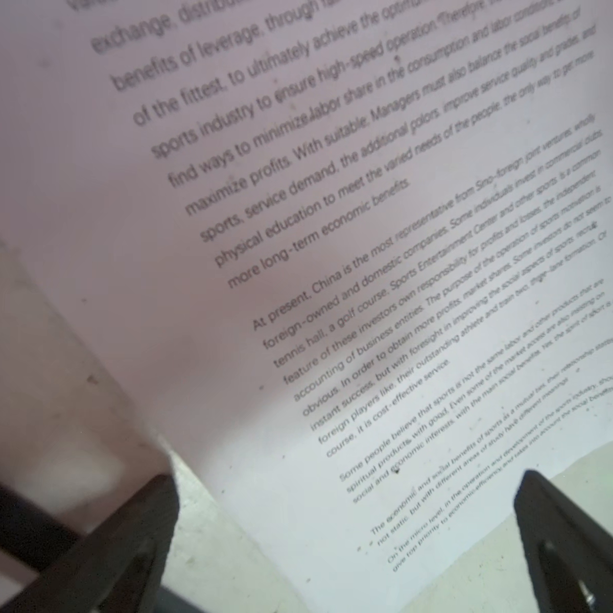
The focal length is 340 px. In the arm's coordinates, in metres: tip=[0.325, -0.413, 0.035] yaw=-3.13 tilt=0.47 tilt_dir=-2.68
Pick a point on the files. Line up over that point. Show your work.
Files: pixel (377, 266)
Going straight down, the gripper lands at: (309, 450)
Gap right in the image ~ 0.023 m
Gap up in the image ~ 0.056 m
Image right, in the arm's axes = (cos(yaw), sin(yaw)) = (cos(-3.13), sin(-3.13)) = (-1.000, -0.012)
Image up, in the arm's axes = (-sin(yaw), cos(yaw)) = (0.012, -1.000)
Move = gap right * image right + gap up * image up = 0.023 * (-1.000, -0.012) + 0.056 * (0.012, -1.000) = (-0.022, -0.056) m
Goal = tip + move = (0.325, -0.413) + (-0.022, -0.056) = (0.303, -0.469) m
Length of the move = sqrt((-0.022)**2 + (-0.056)**2) = 0.060 m
Lined up before moving (within 0.02 m)? 0.060 >= 0.02, so no
